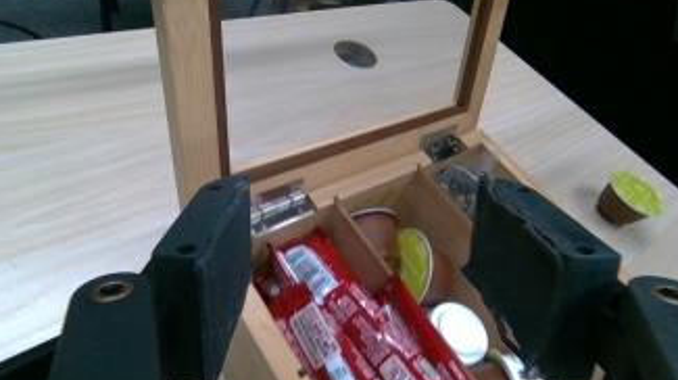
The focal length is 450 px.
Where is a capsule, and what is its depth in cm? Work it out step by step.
Pixel: (631, 197)
Edges: (616, 224), (645, 181)
Apparent size = √((645 - 616)² + (224 - 181)²) = 52 px
Actual size ≈ 5.0 cm
Depth = focal length × actual size / apparent size = 450 × 5.0 / 52 = 43.3 cm
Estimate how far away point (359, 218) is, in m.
0.270
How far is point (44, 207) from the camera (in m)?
0.281
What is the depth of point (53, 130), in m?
0.319
